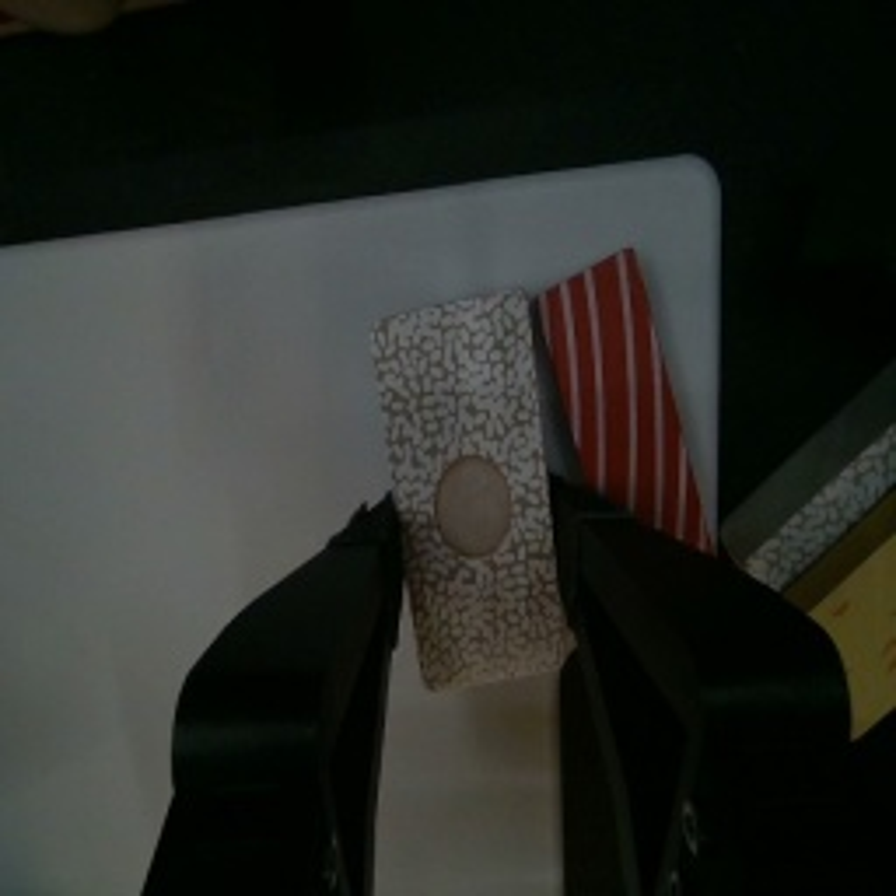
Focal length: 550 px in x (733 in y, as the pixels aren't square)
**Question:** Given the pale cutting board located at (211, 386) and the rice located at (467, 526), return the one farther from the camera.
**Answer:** the pale cutting board

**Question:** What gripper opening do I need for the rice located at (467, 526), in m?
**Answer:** 0.034 meters

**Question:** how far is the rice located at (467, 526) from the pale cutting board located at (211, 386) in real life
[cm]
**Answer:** 8.7 centimeters

